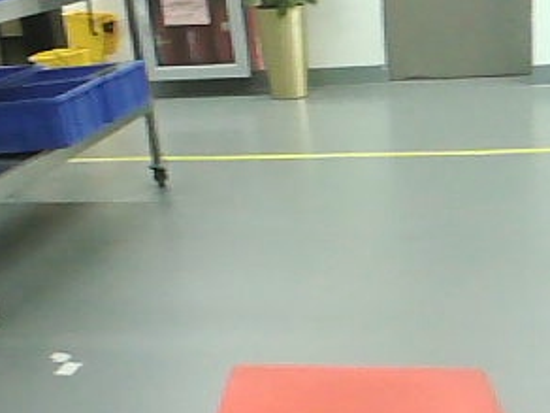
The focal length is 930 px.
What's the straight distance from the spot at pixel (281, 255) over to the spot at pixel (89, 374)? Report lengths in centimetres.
83.9 centimetres
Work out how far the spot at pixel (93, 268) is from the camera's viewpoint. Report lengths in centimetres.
312.1 centimetres
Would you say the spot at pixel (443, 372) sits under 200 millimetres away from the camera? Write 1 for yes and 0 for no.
1
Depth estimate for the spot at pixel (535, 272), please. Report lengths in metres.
2.642 metres
